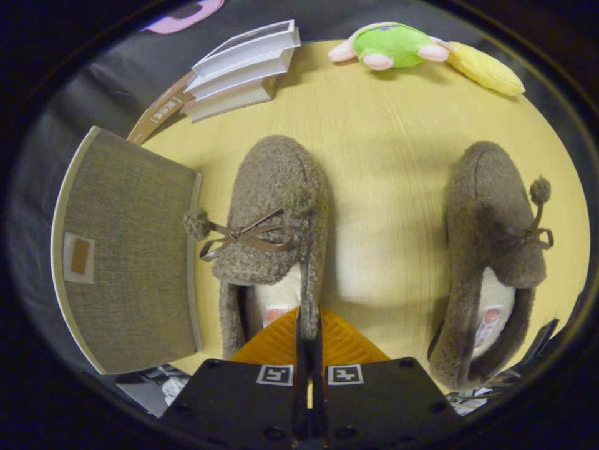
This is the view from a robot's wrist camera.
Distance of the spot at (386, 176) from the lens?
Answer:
18.5 cm
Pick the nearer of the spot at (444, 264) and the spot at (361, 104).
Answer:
The spot at (444, 264)
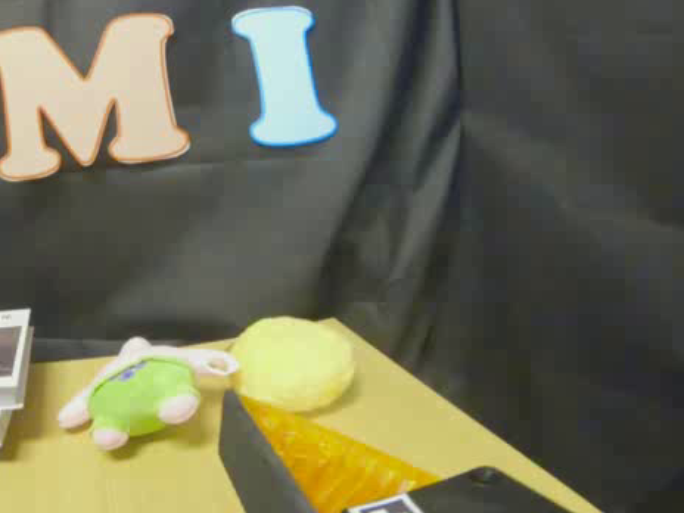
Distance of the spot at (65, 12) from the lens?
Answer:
65.2 cm
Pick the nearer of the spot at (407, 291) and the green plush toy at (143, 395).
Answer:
The green plush toy at (143, 395)
